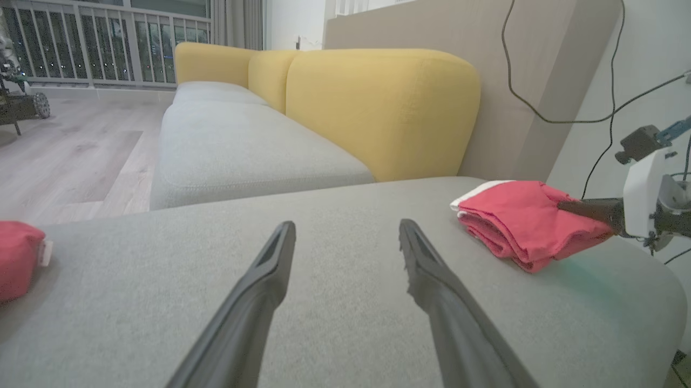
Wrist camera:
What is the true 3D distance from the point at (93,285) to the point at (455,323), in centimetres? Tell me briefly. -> The distance is about 32.3 cm.
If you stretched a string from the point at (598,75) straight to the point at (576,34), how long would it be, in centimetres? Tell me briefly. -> About 17.4 cm.
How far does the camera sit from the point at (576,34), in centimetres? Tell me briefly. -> It's 63.7 cm away.
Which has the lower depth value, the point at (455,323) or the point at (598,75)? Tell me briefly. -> The point at (455,323), it seems.
